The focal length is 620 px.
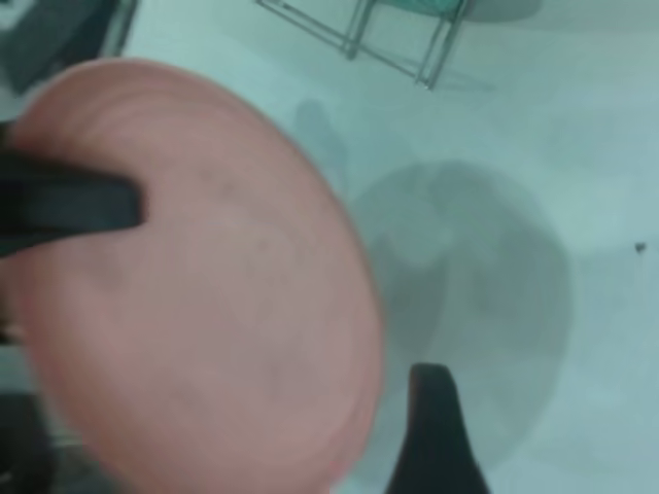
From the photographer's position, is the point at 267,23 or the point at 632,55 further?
the point at 267,23

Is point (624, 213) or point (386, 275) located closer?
point (624, 213)

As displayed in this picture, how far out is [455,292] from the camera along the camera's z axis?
335mm

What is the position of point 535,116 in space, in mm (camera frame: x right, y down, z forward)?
(104, -67, 310)

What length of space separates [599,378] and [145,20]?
640 mm

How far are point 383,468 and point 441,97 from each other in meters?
0.215

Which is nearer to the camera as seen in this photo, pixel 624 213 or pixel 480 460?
pixel 624 213

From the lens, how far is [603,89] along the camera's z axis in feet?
0.930

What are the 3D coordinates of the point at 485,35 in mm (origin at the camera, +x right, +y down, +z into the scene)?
(87, -117, 340)

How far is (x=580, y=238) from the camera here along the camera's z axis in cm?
28.4

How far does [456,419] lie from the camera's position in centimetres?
10.1

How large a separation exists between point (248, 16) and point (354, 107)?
0.187m

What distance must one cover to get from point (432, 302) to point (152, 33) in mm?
521

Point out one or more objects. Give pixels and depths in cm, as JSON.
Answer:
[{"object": "plate rack", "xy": [412, 42], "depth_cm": 38.3}]

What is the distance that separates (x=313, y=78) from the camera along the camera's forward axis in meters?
0.461

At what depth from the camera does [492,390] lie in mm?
310

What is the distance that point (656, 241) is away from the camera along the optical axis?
0.258 m

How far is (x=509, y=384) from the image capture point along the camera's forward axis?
0.994 feet
